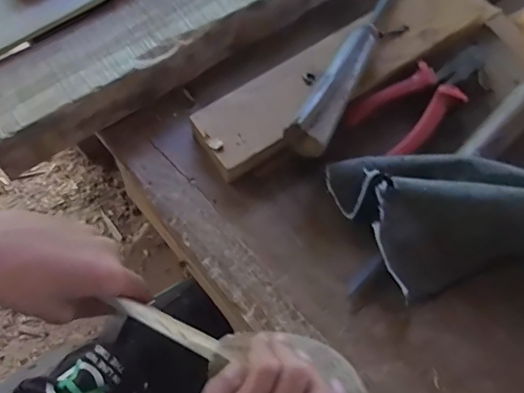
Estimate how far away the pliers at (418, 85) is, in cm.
39.1
